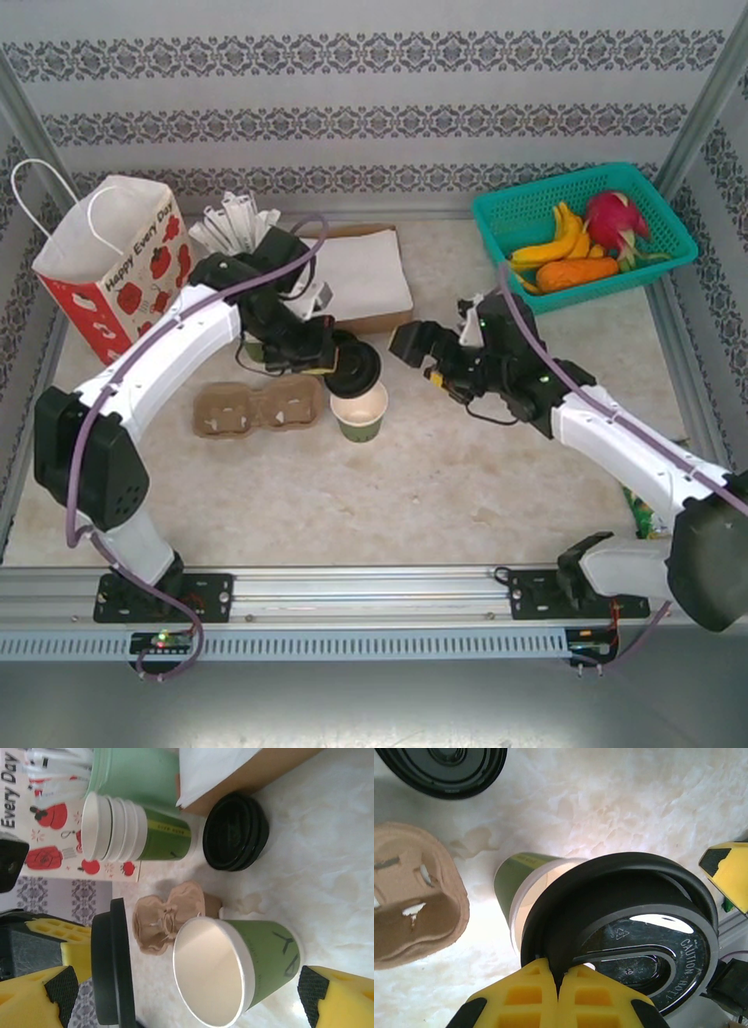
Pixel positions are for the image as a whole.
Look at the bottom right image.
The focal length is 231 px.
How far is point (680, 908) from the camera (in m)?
0.077
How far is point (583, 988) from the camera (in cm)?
7.2
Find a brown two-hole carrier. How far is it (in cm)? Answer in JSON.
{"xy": [415, 899], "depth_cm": 21.0}
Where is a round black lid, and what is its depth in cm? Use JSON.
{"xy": [625, 923], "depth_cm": 8.1}
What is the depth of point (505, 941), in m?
0.272
